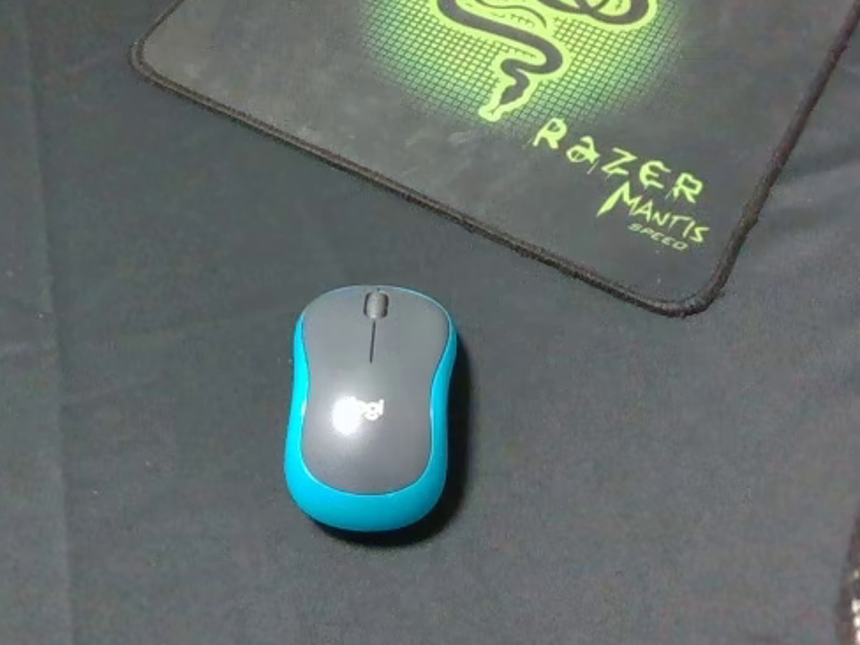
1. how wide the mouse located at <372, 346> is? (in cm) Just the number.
5.0
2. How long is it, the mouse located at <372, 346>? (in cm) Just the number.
8.6
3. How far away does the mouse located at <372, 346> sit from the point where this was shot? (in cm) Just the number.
35.3
